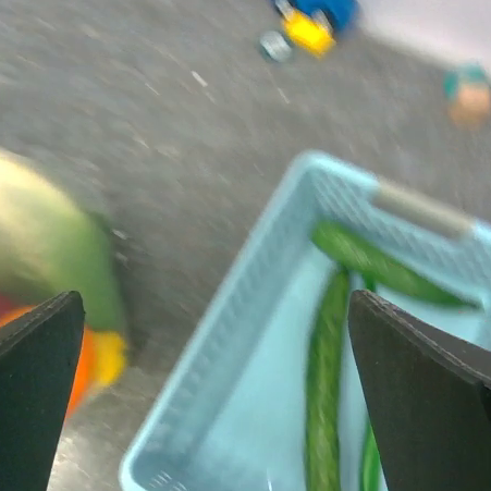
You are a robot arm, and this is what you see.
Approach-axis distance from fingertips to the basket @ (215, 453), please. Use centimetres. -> 3.1 centimetres.
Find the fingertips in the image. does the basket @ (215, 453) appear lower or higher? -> Lower.
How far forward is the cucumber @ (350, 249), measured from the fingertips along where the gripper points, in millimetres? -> 176 millimetres.
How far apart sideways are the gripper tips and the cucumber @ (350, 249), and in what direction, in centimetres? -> Right by 11.4 centimetres.
